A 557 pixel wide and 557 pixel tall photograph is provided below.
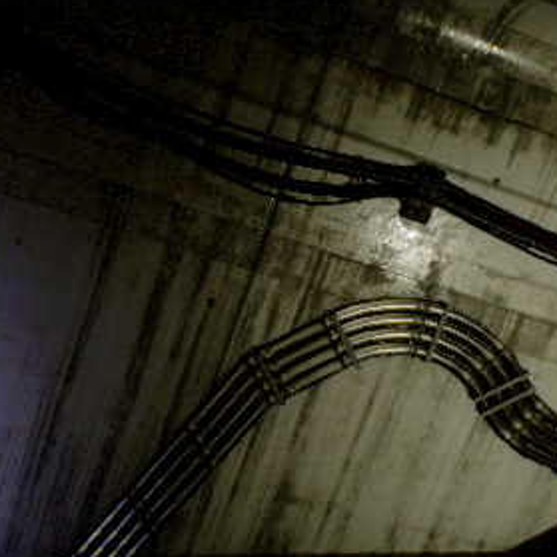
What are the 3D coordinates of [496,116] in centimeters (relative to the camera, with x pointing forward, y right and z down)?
(441, 152, -114)

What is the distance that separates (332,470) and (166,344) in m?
1.61

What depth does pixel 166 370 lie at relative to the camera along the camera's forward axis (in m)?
4.62

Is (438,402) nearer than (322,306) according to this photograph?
No

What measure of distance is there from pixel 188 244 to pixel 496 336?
235 cm

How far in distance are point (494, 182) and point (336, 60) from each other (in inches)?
56.4

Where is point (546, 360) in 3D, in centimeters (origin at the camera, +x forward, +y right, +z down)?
(500, 203, 60)

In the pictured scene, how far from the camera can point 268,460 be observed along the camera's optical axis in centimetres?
493

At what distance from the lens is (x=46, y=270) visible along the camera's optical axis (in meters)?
4.31

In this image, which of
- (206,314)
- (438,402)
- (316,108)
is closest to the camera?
(316,108)

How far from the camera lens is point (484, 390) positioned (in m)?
4.94

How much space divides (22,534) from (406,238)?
3519 mm

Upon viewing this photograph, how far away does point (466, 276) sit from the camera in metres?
4.72

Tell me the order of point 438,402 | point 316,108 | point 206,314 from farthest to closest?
point 438,402 > point 206,314 > point 316,108

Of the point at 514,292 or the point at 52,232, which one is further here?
the point at 514,292

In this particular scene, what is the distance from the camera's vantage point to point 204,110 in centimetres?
414

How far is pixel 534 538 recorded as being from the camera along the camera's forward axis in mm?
5434

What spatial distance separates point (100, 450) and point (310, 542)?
69.8 inches

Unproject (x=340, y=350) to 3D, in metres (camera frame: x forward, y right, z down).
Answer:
(4.66, 0.44, 0.49)

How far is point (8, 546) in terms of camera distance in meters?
4.85

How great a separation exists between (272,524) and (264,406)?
3.35ft

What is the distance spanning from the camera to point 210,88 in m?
4.11
